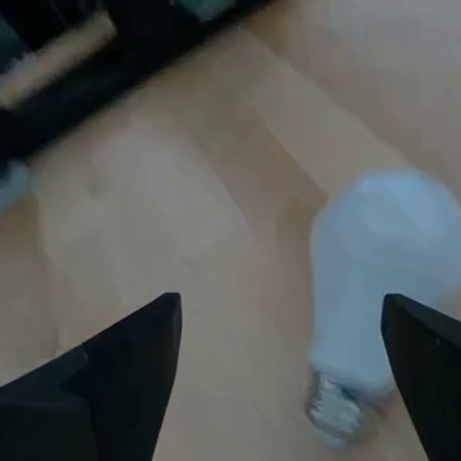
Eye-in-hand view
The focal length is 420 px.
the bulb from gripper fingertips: 0.058m
